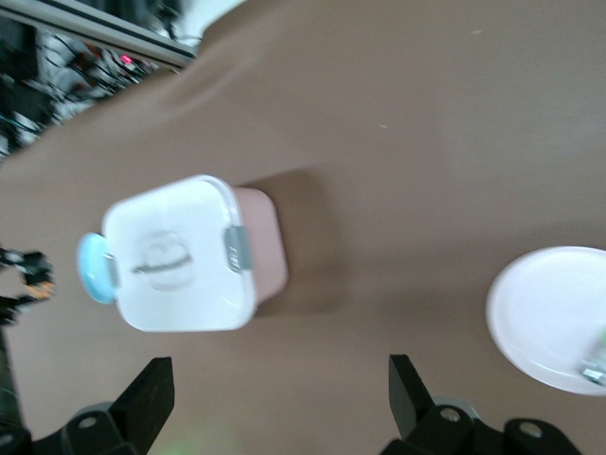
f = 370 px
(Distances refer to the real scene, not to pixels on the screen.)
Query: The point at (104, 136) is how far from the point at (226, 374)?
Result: I get 645 mm.
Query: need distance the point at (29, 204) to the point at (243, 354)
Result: Somewhere around 904 mm.
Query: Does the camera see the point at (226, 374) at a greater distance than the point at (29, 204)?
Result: no
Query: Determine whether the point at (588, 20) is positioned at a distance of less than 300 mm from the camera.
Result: no
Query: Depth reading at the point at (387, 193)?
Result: Depth: 561 mm.
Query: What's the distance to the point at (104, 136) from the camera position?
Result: Roughly 902 mm from the viewpoint.
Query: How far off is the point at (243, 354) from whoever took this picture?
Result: That's 752 mm.
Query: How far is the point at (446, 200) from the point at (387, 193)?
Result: Best guess: 86 mm.
